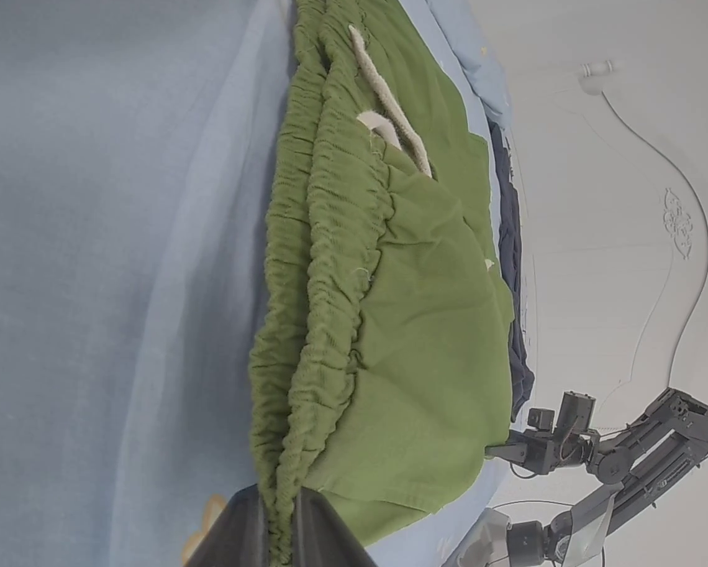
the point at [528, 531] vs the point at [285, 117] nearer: the point at [285, 117]
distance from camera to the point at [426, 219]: 13.2 centimeters
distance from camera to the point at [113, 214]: 6.7 centimeters
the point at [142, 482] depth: 6.2 centimeters
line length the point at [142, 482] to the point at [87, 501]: 1.6 centimeters
